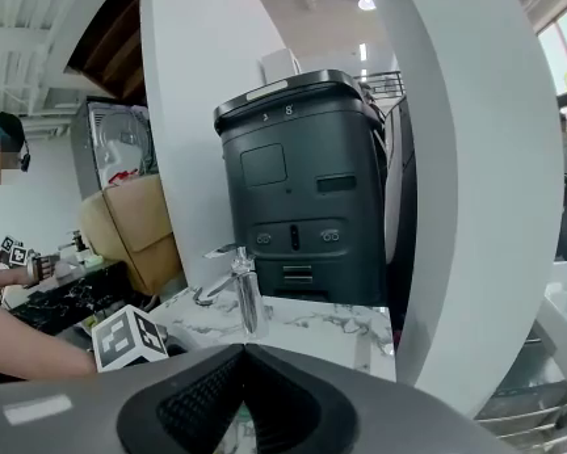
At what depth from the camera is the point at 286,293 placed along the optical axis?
714mm

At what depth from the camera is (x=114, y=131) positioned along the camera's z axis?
1122mm

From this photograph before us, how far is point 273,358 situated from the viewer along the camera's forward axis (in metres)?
0.083

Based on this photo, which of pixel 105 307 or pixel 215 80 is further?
pixel 215 80

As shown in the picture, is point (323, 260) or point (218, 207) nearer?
point (323, 260)

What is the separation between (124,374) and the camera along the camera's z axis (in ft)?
0.149

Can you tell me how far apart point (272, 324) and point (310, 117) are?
571mm

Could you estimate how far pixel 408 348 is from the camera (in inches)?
16.95

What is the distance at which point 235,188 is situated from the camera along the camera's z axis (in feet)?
2.318

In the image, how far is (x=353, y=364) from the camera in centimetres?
24.7

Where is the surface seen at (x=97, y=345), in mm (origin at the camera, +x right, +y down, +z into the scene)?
(-203, 130, 136)

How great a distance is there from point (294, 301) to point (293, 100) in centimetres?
56.0

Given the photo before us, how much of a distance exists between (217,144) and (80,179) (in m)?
1.325

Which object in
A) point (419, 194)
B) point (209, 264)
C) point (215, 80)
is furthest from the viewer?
point (215, 80)

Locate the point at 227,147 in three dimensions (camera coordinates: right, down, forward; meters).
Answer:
(-0.197, -0.296, 0.693)

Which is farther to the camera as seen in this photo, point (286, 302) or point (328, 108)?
point (328, 108)

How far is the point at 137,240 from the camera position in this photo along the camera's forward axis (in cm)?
61.2

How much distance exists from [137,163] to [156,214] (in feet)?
3.248

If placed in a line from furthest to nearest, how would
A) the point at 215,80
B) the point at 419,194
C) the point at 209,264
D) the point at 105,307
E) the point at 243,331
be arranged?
the point at 215,80, the point at 209,264, the point at 105,307, the point at 419,194, the point at 243,331

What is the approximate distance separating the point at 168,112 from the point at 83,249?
32.42 inches

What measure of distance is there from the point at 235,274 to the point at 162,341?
14.1 cm

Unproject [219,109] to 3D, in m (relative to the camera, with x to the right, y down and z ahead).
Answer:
(-0.198, -0.398, 0.599)

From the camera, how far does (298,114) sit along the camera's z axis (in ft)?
1.901
